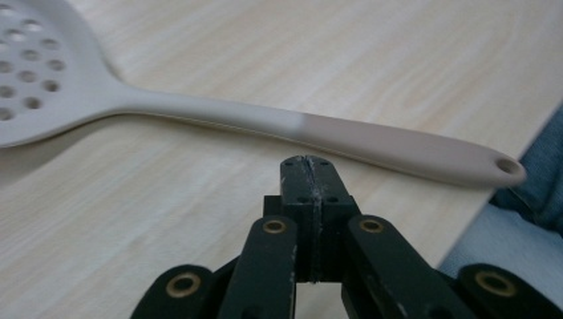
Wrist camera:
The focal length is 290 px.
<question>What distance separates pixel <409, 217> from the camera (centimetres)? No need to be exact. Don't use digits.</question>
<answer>twenty centimetres</answer>
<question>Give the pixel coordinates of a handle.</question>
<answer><372, 140></answer>
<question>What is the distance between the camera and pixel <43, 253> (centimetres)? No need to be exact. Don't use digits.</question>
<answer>seventeen centimetres</answer>
